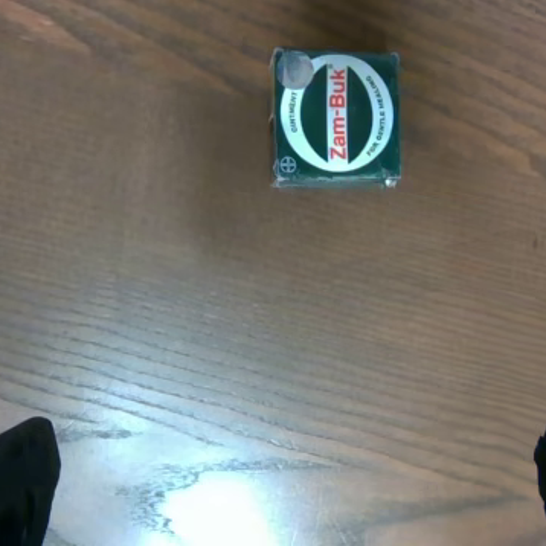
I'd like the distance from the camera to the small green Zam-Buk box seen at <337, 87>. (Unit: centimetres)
23.9cm
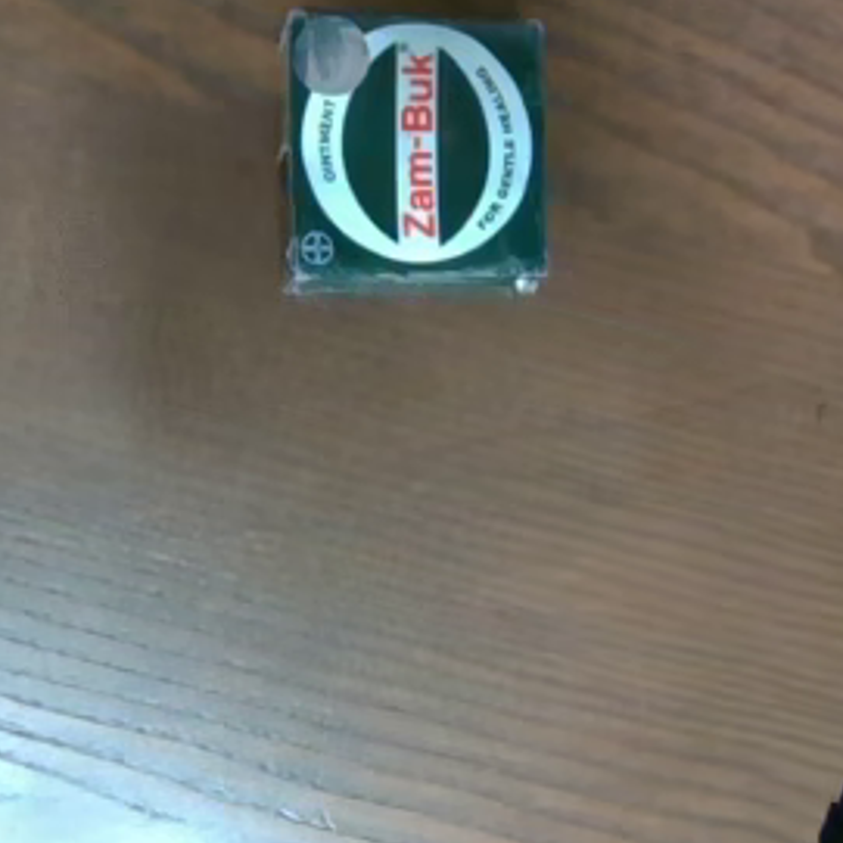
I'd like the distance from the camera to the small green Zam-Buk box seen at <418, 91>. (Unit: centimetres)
23.9cm
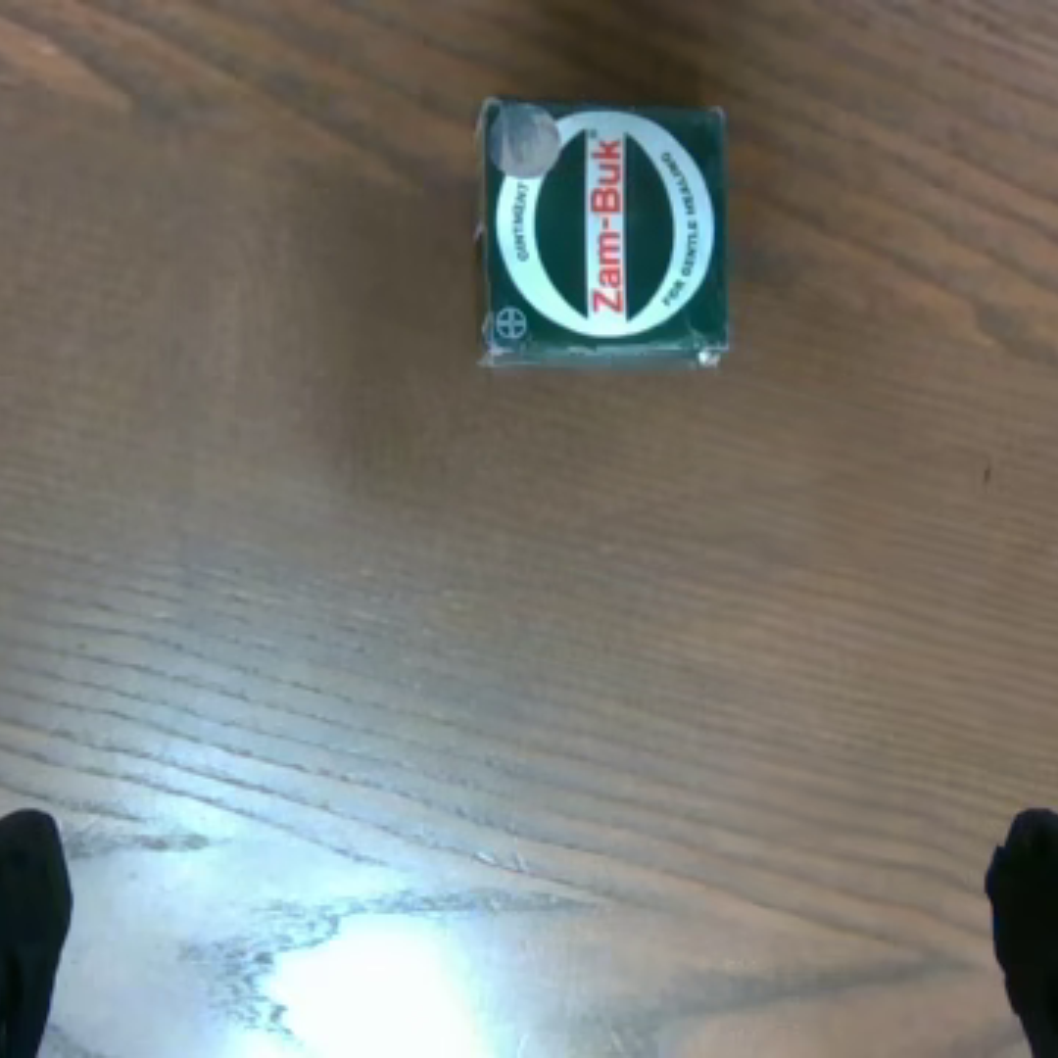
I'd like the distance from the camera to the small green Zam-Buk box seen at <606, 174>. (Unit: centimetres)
23.9cm
